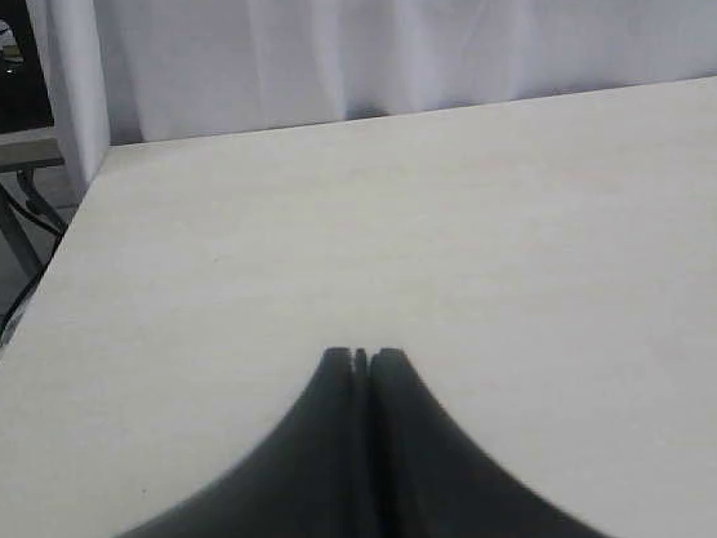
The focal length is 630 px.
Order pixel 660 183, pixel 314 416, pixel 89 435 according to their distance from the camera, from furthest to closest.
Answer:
pixel 660 183 → pixel 89 435 → pixel 314 416

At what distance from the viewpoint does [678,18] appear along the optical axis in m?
0.62

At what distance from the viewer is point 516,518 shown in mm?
66

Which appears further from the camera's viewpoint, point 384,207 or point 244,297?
point 384,207

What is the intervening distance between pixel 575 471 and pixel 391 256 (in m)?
0.21

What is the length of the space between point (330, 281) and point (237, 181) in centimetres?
18.9

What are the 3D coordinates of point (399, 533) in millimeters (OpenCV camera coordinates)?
(4, 27, 66)

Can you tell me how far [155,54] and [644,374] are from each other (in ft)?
1.73

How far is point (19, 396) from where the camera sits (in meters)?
0.40

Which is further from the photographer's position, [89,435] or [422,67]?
[422,67]

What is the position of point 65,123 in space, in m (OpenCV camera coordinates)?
(-0.280, -0.140, 0.617)

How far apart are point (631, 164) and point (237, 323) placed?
35.0 centimetres

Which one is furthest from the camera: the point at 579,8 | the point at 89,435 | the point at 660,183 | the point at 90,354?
the point at 579,8

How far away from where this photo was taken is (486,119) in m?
0.63

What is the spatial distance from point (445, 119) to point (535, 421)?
393 mm

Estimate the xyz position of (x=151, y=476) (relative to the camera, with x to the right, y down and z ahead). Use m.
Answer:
(-0.106, 0.106, 0.333)

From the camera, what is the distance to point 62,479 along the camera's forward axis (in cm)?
34.1

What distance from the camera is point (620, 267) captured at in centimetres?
42.0

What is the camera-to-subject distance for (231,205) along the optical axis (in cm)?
55.2

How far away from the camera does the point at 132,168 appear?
63.2 cm

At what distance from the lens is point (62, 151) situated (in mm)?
633

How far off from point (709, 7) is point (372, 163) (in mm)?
371

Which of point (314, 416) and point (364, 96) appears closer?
point (314, 416)
